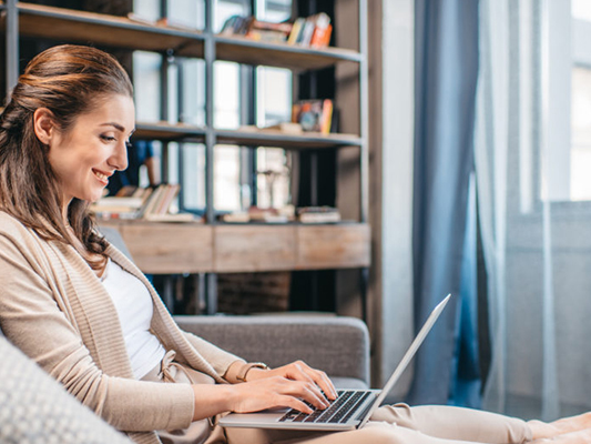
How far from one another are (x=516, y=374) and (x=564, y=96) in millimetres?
1142

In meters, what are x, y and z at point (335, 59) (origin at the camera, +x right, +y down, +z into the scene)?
(0.18, -0.75, 3.26)

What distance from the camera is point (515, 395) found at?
293cm

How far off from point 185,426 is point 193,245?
167 centimetres

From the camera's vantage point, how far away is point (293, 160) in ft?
12.0

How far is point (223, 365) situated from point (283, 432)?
397 millimetres

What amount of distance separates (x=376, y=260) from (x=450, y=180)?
1.68 feet

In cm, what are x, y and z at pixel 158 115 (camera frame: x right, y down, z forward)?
(-107, -82, 546)

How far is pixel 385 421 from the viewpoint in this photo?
128 centimetres

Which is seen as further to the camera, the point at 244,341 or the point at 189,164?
the point at 189,164

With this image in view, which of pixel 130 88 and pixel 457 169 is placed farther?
pixel 457 169

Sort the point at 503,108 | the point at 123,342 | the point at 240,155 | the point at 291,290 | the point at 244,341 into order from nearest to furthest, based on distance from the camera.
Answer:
the point at 123,342 < the point at 244,341 < the point at 503,108 < the point at 291,290 < the point at 240,155

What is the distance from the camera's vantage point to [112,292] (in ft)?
4.34

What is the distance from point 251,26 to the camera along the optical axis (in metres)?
3.10

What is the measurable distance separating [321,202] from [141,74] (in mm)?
2512

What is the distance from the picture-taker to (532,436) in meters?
1.31

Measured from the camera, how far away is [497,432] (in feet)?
4.20

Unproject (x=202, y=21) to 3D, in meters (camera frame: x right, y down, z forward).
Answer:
(-0.72, -1.54, 5.44)

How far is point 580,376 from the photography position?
8.90 feet

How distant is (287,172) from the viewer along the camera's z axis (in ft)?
13.0

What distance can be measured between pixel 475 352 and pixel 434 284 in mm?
338

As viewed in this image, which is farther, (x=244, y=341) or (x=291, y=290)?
(x=291, y=290)

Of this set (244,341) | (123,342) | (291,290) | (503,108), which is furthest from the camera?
(291,290)
